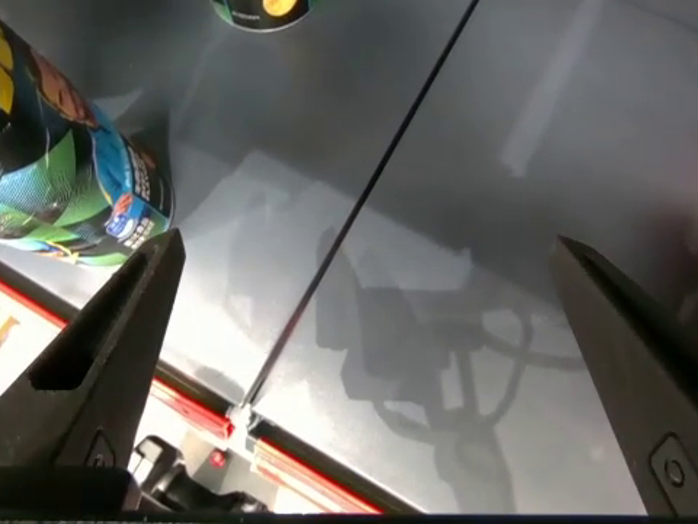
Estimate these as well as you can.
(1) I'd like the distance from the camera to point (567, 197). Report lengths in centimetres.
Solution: 26.6 cm.
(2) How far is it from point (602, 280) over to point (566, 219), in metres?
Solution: 0.173 m.
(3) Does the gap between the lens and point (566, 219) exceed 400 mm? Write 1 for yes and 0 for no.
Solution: 0
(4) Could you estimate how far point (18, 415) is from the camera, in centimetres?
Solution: 6.8 cm.
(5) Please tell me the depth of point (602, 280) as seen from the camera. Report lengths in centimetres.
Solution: 10.4 cm.
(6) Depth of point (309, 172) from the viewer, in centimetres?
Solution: 26.9 cm.
